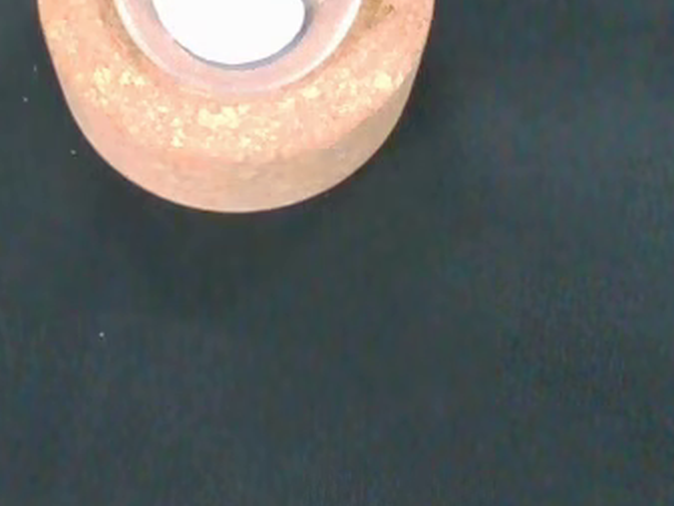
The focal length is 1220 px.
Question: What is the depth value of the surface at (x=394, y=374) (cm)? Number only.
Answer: 25.0

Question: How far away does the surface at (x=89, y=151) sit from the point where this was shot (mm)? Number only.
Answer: 259

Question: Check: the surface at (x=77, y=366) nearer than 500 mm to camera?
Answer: Yes.

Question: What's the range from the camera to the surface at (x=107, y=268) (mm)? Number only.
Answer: 252

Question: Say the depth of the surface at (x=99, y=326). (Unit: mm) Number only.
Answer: 248

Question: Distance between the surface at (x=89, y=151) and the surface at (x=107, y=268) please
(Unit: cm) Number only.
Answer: 2.7

